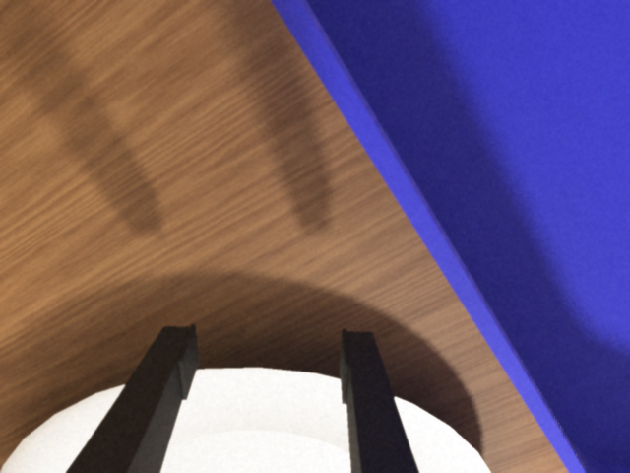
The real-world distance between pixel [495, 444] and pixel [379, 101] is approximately 140 millimeters.
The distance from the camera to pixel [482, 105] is 113 millimeters.
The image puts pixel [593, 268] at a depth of 137 millimeters.
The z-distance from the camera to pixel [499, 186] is 124 millimeters.
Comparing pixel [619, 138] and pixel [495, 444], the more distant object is pixel [495, 444].
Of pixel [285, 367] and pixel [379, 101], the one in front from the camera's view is pixel [379, 101].
